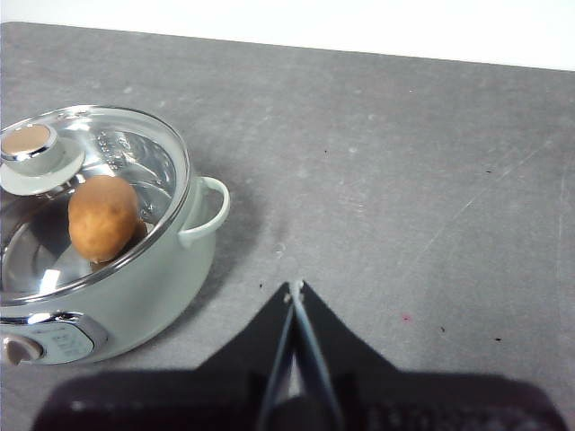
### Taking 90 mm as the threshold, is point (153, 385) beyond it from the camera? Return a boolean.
false

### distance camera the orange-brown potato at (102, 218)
385 mm

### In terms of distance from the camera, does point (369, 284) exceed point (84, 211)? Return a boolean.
true

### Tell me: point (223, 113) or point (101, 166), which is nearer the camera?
point (101, 166)

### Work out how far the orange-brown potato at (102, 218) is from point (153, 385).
369 mm

